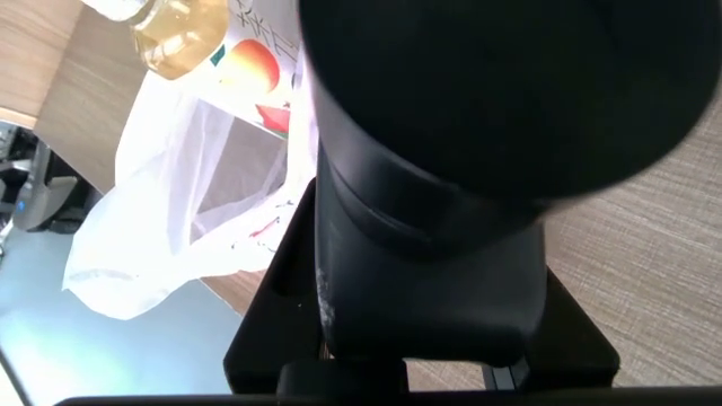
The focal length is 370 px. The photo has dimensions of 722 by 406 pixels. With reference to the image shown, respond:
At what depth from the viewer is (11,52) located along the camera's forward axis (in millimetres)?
553

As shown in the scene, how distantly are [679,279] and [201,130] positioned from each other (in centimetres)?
38.5

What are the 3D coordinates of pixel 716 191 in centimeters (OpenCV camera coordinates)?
(19.0, -0.4, 19.4)

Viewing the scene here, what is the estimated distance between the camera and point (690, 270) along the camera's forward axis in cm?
19.4

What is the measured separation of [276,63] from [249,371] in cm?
22.7

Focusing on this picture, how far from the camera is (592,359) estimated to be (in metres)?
0.07

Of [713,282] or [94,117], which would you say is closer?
[713,282]

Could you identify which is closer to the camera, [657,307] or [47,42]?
[657,307]

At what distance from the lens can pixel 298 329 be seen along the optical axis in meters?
0.07

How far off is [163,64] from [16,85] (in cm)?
55.7

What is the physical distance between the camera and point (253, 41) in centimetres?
23.6

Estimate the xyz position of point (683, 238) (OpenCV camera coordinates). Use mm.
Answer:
(175, 21, 197)

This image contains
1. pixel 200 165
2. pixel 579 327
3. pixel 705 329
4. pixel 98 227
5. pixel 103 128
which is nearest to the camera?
pixel 579 327

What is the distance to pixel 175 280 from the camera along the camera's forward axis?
0.27m

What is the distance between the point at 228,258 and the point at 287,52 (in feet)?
0.54

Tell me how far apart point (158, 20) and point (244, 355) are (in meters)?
0.21

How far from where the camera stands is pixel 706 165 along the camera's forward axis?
0.20 meters

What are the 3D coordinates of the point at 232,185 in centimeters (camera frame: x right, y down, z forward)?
(-12.8, -1.4, 36.7)

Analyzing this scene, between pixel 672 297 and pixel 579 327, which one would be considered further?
pixel 672 297

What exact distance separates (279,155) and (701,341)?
321 mm

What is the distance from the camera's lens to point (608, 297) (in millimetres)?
208

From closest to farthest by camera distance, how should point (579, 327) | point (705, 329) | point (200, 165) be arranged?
1. point (579, 327)
2. point (705, 329)
3. point (200, 165)

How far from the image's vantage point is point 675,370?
190mm
